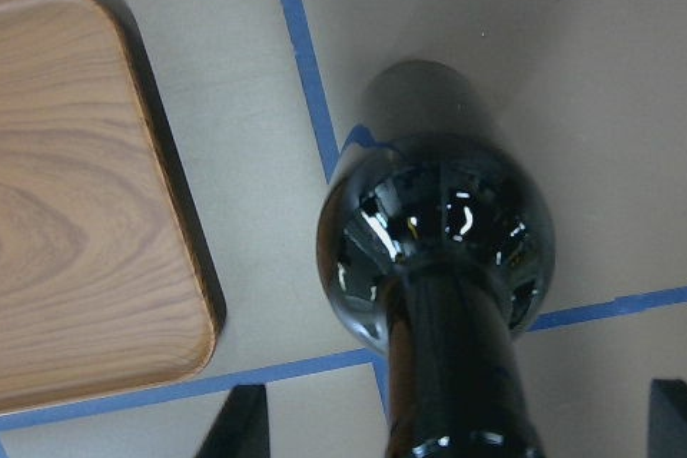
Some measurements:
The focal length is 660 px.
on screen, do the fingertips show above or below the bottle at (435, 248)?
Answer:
Below.
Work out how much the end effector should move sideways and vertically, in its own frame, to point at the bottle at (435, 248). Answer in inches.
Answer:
0.2 in left, 1.3 in up.
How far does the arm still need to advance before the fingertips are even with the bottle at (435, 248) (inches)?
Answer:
0.6 in forward.
